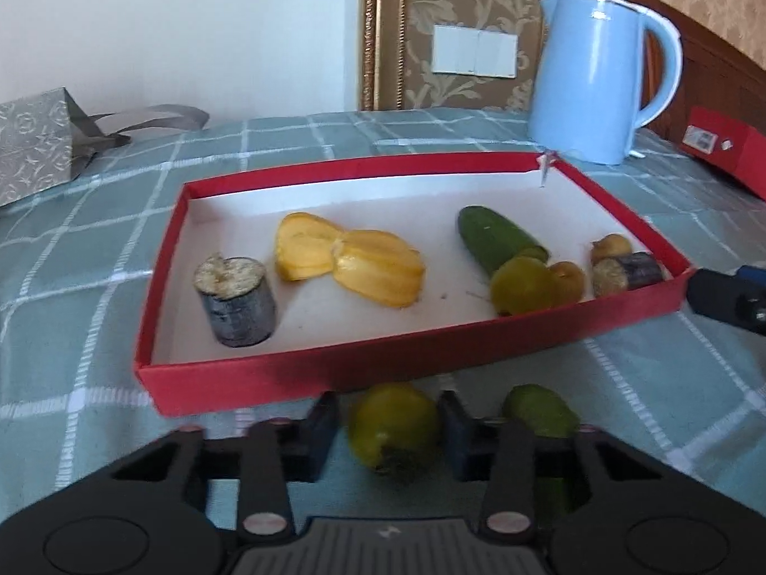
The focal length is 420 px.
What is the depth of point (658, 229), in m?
0.332
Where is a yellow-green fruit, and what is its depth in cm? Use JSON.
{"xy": [393, 430], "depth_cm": 12.5}
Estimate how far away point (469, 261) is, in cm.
26.0
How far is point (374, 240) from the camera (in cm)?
21.9
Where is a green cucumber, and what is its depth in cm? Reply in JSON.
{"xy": [492, 239], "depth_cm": 23.9}
